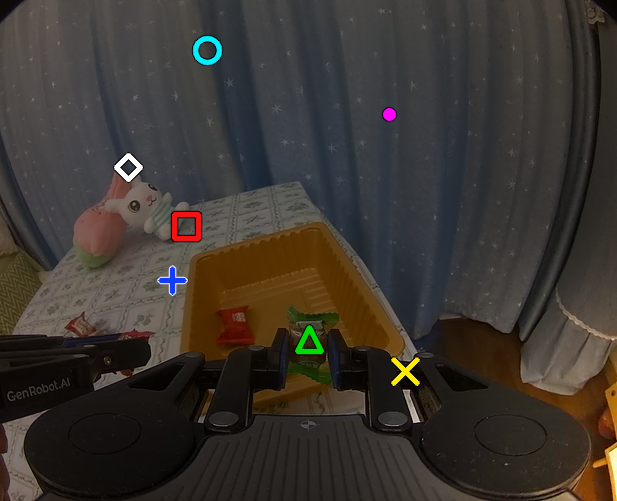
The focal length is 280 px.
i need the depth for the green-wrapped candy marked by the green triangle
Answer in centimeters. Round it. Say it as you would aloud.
Thirteen centimetres.
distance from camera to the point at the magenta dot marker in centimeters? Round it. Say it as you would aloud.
Sixty-nine centimetres.
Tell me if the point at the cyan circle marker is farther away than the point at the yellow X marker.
Yes.
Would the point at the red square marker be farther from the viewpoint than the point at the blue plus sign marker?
Yes.
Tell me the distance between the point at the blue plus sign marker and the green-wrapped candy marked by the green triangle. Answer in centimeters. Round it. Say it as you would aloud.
Forty-two centimetres.
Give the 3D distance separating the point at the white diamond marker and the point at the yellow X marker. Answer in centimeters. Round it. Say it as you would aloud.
One hundred eleven centimetres.
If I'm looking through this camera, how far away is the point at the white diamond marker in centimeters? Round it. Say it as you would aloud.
Eighty-seven centimetres.
